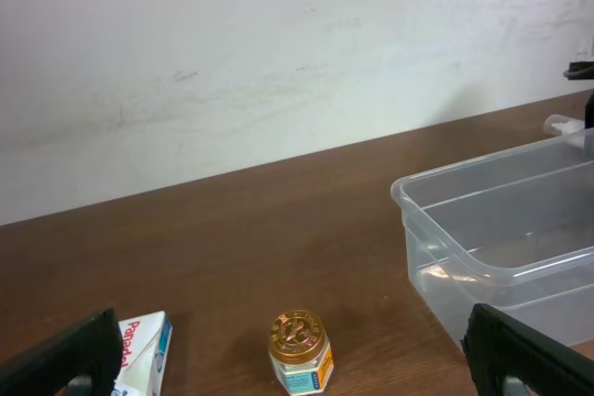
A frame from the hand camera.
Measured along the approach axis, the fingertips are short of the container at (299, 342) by 0.099 metres.
